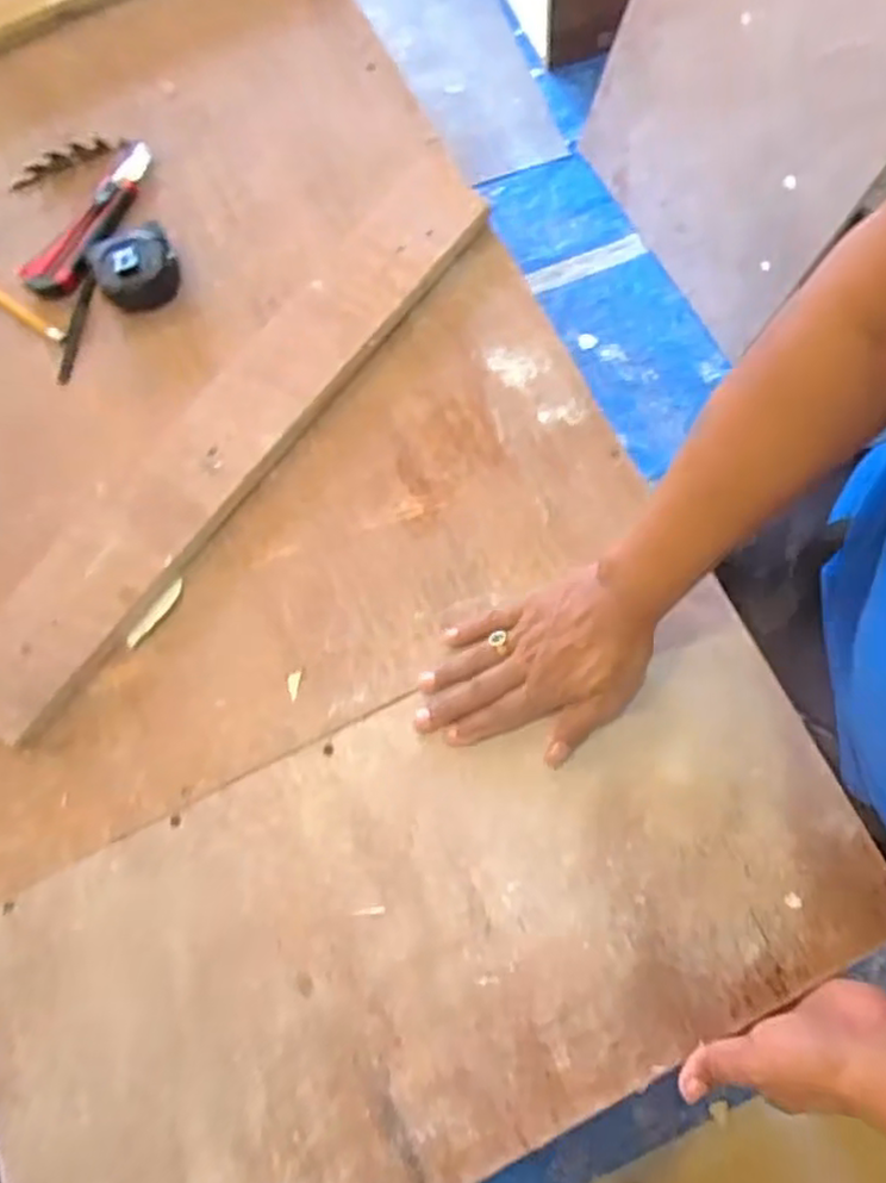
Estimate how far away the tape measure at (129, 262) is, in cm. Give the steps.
Edges: (119, 231), (153, 311)
Real size ≈ 7.6 cm
Size in the image = √((153 - 119)² + (311 - 231)²) = 87 px
Focal length ≈ 800 px
Depth = focal length · real size / size in the image = 800 · 7.6 / 87 = 69.9 cm
